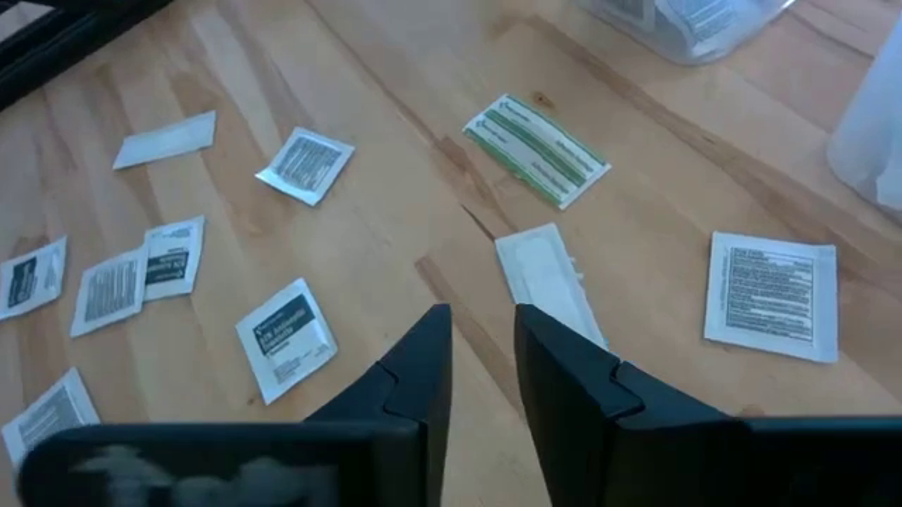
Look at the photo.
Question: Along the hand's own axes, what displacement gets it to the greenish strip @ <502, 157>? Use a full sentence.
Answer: In the tool frame, the greenish strip @ <502, 157> is offset from the fingertips by 2.2 cm to the right, 1.1 cm up and 18.5 cm forward.

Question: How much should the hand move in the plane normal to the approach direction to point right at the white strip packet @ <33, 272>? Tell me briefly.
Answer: It's 31.8 cm to the left and 7.8 cm down.

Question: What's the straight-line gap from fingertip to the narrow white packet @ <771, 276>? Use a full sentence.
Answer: The narrow white packet @ <771, 276> lies roughly 17.6 cm from the fingertips.

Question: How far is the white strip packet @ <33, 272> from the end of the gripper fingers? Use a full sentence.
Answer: The gap between the jaw tips and the white strip packet @ <33, 272> is about 39.0 cm.

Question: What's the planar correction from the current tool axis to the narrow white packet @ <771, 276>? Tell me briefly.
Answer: Shift 14.2 cm to the right and 3.1 cm down.

